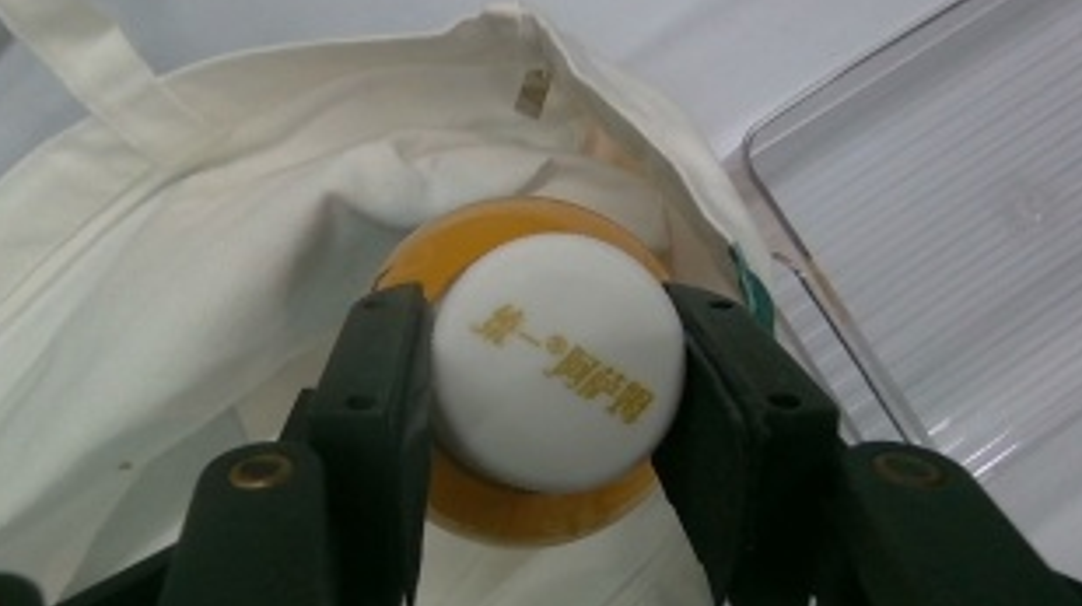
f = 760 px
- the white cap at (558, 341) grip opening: 3.0 centimeters
